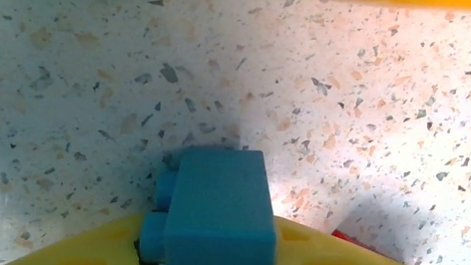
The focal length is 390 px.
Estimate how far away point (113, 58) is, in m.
0.084
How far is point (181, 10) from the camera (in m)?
0.085
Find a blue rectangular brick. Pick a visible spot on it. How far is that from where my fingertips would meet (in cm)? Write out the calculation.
Where the fingertips would meet: at (205, 235), depth: about 9.3 cm
Blue rectangular brick: at (216, 243), depth: about 6.6 cm
Ahead = object depth - fingertip depth = 6.6 - 9.3 = -2.7 cm
Right of the fingertips: about 0.1 cm
Down from the fingertips: about -0.9 cm
Distance = sqrt(ahead^2 + right^2 + down^2) = sqrt((-2.7)^2 + 0.1^2 + (-0.9)^2) = 2.8 cm
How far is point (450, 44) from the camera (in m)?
0.109
